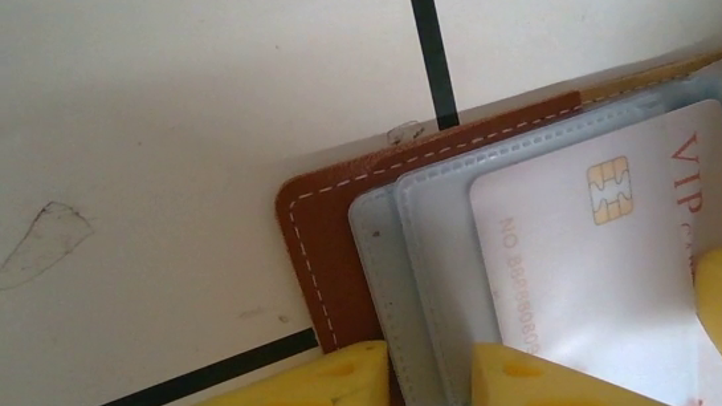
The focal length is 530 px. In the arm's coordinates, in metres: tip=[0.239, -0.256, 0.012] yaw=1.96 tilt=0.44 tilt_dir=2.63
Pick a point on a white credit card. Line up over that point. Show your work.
White credit card: pixel (596, 252)
Where the gripper would land: (429, 366)
Error right in the image ≈ 0.031 m
Error up in the image ≈ 0.020 m
Image right, in the arm's axes = (cos(yaw), sin(yaw)) = (cos(1.96), sin(1.96)) = (-0.379, 0.925)
Image up, in the arm's axes = (-sin(yaw), cos(yaw)) = (-0.925, -0.379)
Move = error right × image right + error up × image up = 0.031 × (-0.379, 0.925) + 0.020 × (-0.925, -0.379) = (-0.030, 0.021) m
Target = tip + move = (0.239, -0.256) + (-0.030, 0.021) = (0.209, -0.235) m
Length of the move = √((-0.030)² + 0.021²) = 0.037 m
Already lined up (within 0.02 m)? 0.037 ≥ 0.02, so no
